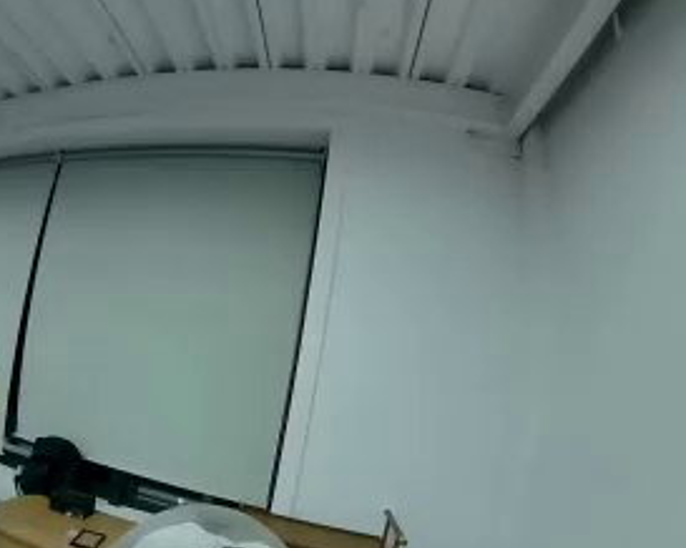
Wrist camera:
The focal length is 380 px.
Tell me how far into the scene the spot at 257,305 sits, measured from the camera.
199 centimeters

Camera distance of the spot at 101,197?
216 centimeters

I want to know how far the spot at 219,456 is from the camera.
174 centimeters

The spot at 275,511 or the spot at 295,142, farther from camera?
the spot at 295,142

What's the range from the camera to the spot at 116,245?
207 centimeters

